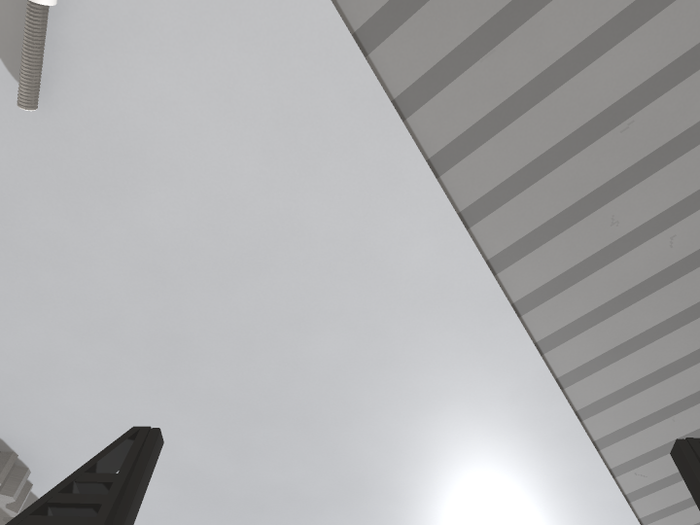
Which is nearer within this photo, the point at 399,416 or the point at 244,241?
the point at 244,241

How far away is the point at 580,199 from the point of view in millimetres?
175

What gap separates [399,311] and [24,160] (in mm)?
123

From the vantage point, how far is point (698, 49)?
151 millimetres

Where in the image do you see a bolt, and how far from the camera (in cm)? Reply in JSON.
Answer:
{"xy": [33, 52], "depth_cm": 14.6}

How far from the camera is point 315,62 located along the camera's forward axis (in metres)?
0.152

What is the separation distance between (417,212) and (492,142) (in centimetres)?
3.0

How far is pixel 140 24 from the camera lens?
0.148 metres

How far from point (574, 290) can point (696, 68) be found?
74mm

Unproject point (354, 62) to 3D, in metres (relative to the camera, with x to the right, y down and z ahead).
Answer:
(0.001, -0.052, 0.152)

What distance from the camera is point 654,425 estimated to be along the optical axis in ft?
0.751

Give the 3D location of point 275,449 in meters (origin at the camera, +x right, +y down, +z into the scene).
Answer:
(-0.030, 0.076, 0.237)

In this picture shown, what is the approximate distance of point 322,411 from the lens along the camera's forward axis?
0.737ft

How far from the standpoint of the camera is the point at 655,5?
145mm

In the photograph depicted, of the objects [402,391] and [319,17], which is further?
[402,391]

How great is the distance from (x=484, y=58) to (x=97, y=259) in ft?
0.432

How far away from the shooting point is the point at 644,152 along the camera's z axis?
0.166m

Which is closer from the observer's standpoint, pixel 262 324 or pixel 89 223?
pixel 89 223
